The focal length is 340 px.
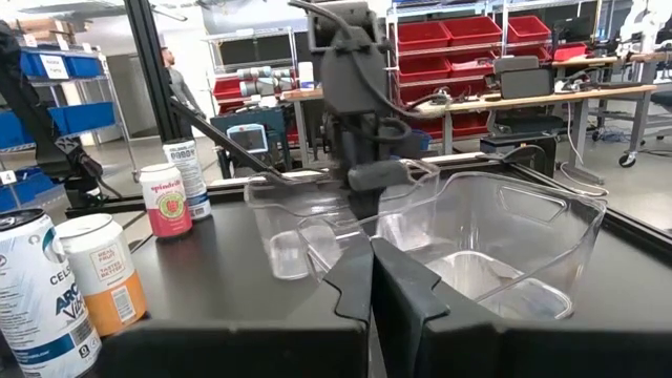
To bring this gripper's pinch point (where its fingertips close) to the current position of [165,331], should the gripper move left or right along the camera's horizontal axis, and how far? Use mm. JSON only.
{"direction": "left", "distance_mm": 28}

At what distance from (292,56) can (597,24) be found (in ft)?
10.021

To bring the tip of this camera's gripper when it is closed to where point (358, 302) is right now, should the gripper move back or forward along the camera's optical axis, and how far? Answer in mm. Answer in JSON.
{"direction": "back", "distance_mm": 45}

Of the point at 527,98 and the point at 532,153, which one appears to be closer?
the point at 532,153

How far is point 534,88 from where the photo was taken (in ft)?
8.180

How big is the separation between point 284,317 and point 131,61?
4457 mm

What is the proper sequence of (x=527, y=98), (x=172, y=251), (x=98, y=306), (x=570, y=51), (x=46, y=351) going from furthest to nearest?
(x=570, y=51)
(x=527, y=98)
(x=172, y=251)
(x=98, y=306)
(x=46, y=351)

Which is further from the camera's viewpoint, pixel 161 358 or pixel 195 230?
pixel 195 230

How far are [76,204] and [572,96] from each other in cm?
281.0

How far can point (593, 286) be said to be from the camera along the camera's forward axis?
0.375 m

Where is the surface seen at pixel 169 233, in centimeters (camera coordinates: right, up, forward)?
(-29.7, -7.7, 60.0)

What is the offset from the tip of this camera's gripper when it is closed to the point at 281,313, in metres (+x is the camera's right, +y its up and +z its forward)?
(-0.073, -0.119, 0.271)

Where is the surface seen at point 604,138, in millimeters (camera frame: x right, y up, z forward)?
(2941, 576, 3705)

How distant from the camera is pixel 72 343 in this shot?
31.2 cm

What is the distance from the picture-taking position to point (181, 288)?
0.454 metres

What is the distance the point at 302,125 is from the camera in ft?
8.137

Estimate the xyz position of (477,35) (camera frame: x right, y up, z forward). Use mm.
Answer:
(1348, 1495, 3253)

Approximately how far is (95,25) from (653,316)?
16.332ft

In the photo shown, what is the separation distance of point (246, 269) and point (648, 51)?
3823mm

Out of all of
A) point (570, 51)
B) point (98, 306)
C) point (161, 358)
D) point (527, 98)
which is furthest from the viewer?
point (570, 51)

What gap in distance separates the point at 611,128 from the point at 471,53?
1.882 m

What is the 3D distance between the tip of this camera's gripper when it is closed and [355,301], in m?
0.046

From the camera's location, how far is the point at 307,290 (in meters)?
0.417

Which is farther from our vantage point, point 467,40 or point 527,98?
point 467,40

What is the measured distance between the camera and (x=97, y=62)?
3392mm

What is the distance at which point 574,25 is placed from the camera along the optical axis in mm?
3251

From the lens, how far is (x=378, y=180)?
34.1 cm
